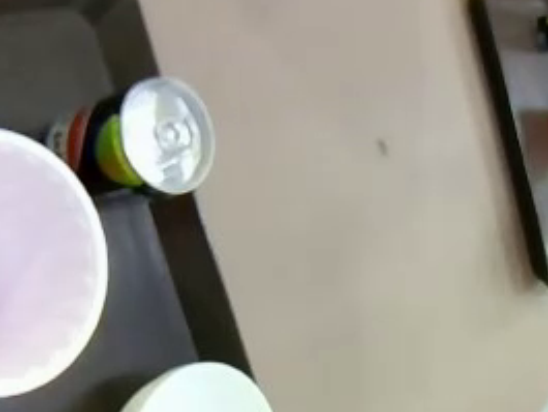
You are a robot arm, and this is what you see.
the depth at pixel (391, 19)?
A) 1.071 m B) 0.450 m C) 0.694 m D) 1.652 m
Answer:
C
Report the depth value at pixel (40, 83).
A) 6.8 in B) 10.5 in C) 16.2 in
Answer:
C
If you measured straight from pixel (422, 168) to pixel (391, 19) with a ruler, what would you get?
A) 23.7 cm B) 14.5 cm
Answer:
B
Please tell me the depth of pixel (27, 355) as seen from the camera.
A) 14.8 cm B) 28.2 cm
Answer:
B
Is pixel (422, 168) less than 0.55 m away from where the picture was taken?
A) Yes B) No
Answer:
B
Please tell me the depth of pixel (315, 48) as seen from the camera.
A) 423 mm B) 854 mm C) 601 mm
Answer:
C
